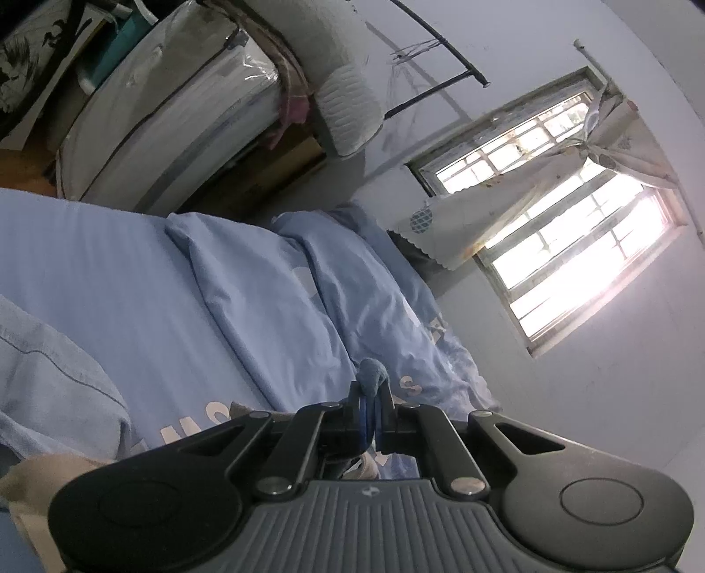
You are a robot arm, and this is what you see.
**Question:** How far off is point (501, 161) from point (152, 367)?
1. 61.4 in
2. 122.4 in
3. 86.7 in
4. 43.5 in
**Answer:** 1

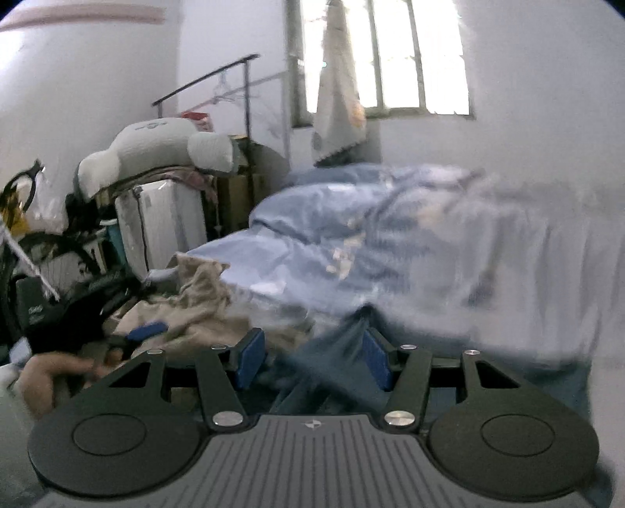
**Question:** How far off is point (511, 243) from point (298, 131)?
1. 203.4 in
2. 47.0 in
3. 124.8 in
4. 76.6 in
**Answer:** 2

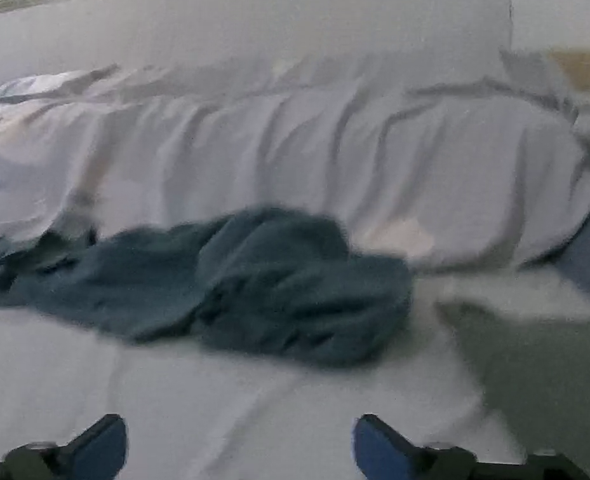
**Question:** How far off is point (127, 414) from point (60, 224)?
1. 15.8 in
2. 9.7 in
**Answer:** 1

